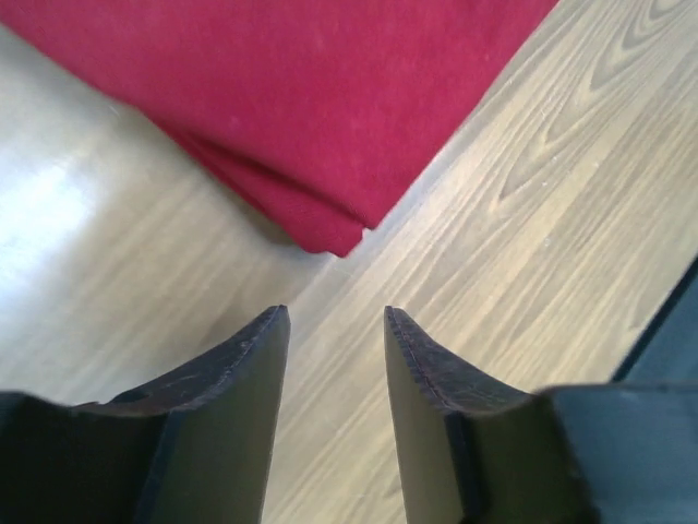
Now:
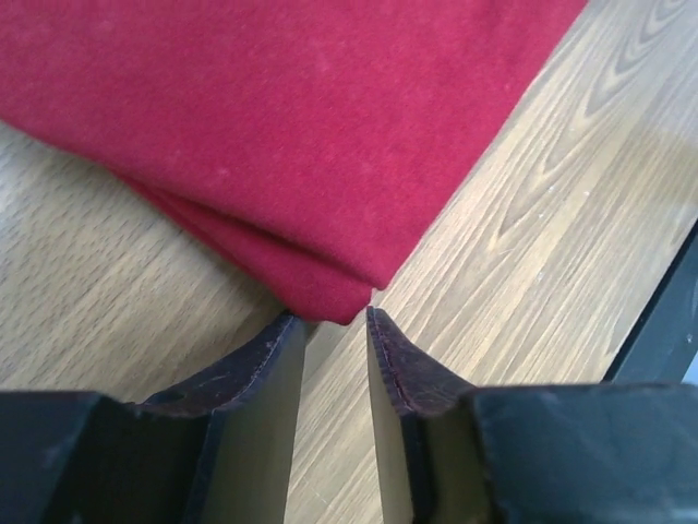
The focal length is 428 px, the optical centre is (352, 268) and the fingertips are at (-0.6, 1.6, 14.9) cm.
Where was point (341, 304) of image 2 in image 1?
[336, 238]
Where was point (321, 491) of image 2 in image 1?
[330, 416]
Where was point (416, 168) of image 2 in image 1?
[399, 126]
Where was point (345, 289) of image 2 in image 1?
[338, 225]
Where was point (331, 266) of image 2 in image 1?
[325, 204]
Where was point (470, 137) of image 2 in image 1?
[451, 101]
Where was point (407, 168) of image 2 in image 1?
[391, 125]
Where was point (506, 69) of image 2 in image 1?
[485, 43]
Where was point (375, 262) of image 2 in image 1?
[365, 202]
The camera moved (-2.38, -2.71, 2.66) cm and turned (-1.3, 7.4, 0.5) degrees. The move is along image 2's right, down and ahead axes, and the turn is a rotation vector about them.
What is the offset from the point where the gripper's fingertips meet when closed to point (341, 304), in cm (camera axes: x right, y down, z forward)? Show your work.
Same point in image 1: (336, 238)
Lens distortion: small
Without the rotation = (336, 238) rotated by (1.3, -7.4, -0.5) degrees = (280, 228)
Parallax in y = 228 - 304 = -76 px
Pixels from centre = 228 - 268 = -40 px
Depth = (focal length · move down - pixels from centre · move ahead) / parallax = (428 · (-2.71) - (-40) · 2.66) / (-76) = (-1159.88 - (-106.4)) / (-76) = -1053.48 / (-76) = 13.9 cm
Right of the camera = (x - centre x) · depth / focal length = (341 - 352) · 13.9 / 428 = -0.4 cm
Down from the camera = (y - centre y) · depth / focal length = (304 - 268) · 13.9 / 428 = 1.2 cm
Offset = (right, down, depth) - fingertips = (-0.4, 1.2, 13.9) - (-0.6, 1.6, 14.9) = (0.2, -0.4, -1.0) cm
Between the fingers? maybe
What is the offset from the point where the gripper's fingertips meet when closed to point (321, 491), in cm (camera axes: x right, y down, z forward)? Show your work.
Same point in image 1: (330, 416)
Lens distortion: small
Without the rotation = (330, 416) rotated by (1.3, -7.4, -0.5) degrees = (276, 408)
Parallax in y = 408 - 491 = -83 px
Pixels from centre = 408 - 268 = 140 px
Depth = (focal length · move down - pixels from centre · move ahead) / parallax = (428 · (-2.71) - 140 · 2.66) / (-83) = (-1159.88 - 372.4) / (-83) = -1532.28 / (-83) = 18.5 cm
Right of the camera = (x - centre x) · depth / focal length = (321 - 352) · 18.5 / 428 = -1.3 cm
Down from the camera = (y - centre y) · depth / focal length = (491 - 268) · 18.5 / 428 = 9.6 cm
Offset = (right, down, depth) - fingertips = (-1.3, 9.6, 18.5) - (-0.6, 1.6, 14.9) = (-0.7, 8.0, 3.6) cm
Between the fingers? no
